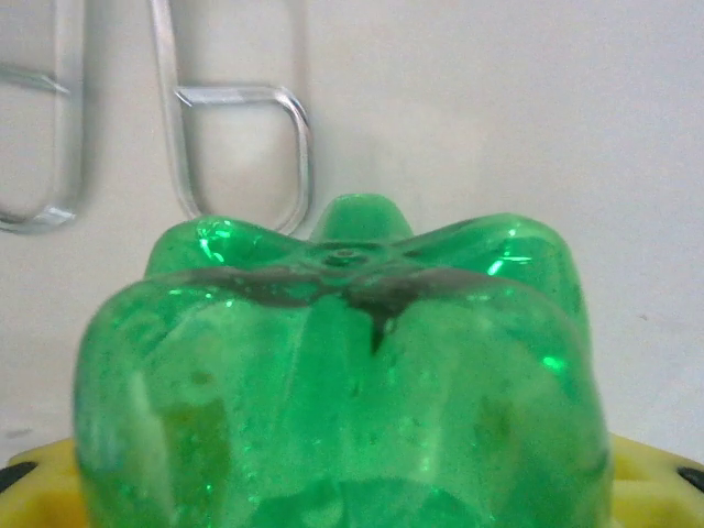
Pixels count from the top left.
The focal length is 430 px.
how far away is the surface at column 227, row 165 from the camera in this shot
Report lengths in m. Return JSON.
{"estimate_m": 0.130}

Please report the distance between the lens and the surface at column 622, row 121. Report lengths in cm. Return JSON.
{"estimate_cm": 13.4}

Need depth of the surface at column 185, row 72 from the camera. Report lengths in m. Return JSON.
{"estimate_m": 0.123}

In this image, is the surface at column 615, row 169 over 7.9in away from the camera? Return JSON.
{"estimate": false}

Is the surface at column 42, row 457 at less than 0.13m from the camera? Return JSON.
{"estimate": true}

